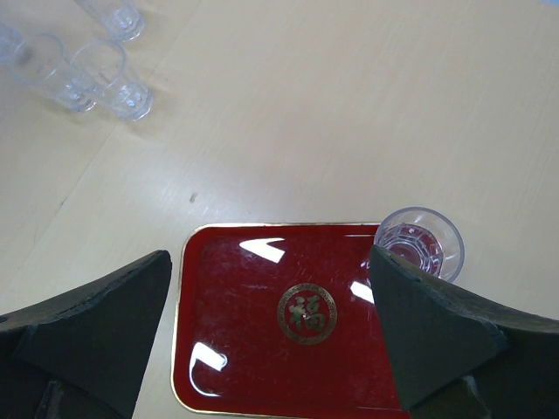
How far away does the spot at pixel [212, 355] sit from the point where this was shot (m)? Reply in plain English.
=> The depth of the spot at pixel [212, 355] is 0.320 meters.
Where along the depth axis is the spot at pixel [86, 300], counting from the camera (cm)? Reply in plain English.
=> The camera sees the spot at pixel [86, 300] at a depth of 8.9 centimeters.
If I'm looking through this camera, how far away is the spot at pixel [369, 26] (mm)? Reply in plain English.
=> The spot at pixel [369, 26] is at a depth of 391 millimeters.
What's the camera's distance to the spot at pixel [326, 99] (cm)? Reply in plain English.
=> The z-distance from the camera to the spot at pixel [326, 99] is 37.5 centimeters.
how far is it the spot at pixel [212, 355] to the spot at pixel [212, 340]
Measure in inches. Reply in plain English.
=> Straight-line distance, the spot at pixel [212, 355] to the spot at pixel [212, 340]: 0.5 inches.
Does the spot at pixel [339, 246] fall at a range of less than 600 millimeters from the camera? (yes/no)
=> Yes
